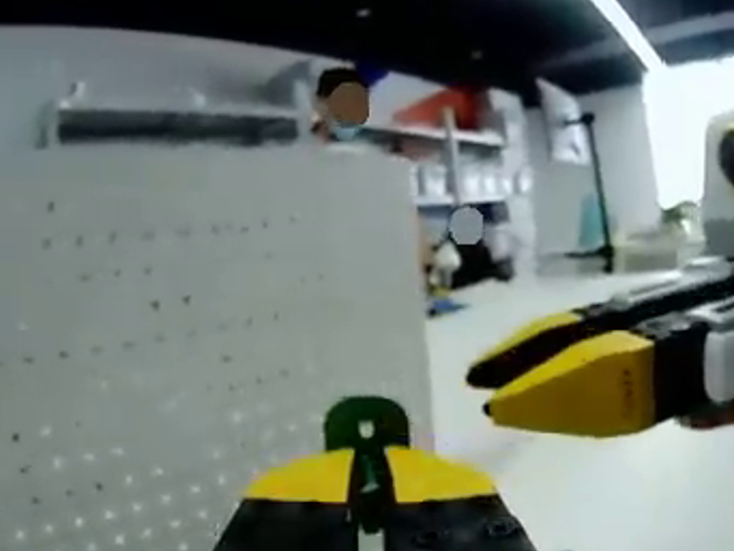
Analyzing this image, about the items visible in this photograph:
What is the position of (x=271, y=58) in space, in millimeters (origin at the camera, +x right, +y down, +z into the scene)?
(-731, -1643, 3156)

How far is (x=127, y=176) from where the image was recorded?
291 millimetres

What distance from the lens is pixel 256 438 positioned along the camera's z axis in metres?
0.365

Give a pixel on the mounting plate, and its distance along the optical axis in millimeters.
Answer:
[76,378], 265 millimeters

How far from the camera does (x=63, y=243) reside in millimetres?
260

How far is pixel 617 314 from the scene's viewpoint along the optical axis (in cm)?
16.1

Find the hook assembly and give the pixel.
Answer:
(361, 427)

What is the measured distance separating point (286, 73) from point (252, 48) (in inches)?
18.91

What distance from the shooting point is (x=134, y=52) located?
2432 mm

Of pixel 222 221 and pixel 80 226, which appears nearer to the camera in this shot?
pixel 80 226

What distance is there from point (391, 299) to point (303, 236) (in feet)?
0.417

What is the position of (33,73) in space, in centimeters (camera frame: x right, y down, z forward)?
(-200.5, -115.8, 199.3)

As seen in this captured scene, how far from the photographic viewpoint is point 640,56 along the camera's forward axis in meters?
3.829

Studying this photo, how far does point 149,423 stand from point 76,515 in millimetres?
100

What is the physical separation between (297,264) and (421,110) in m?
4.156

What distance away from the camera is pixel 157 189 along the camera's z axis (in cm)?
30.7

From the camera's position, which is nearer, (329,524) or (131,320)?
(329,524)

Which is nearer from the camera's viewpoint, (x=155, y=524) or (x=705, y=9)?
(x=155, y=524)

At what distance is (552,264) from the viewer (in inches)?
85.31
